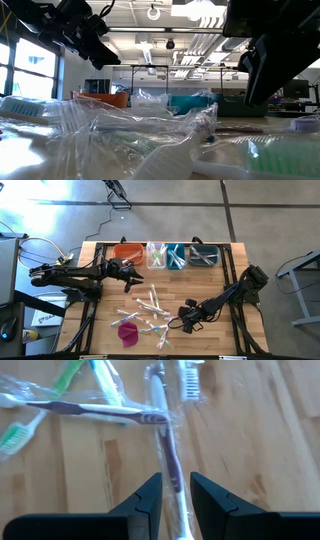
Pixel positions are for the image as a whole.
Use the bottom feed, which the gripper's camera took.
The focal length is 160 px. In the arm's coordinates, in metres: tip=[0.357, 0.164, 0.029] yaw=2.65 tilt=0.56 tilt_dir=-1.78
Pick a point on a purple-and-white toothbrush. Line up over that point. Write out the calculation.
Purple-and-white toothbrush: pixel (168, 435)
Where the gripper would land: (181, 477)
Gap right in the image ~ -0.012 m
Gap up in the image ~ 0.037 m
Image right, in the arm's axes = (cos(yaw), sin(yaw)) = (cos(2.65), sin(2.65)) = (-0.882, 0.472)
Image up, in the arm's axes = (-sin(yaw), cos(yaw)) = (-0.472, -0.882)
Move = gap right * image right + gap up * image up = -0.012 * (-0.882, 0.472) + 0.037 * (-0.472, -0.882) = (-0.007, -0.038) m
Goal = tip + move = (0.357, 0.164) + (-0.007, -0.038) = (0.350, 0.126) m
Distance to move = sqrt((-0.007)**2 + (-0.038)**2) = 0.039 m
Lined up before moving (within 0.02 m)? 0.039 >= 0.02, so no
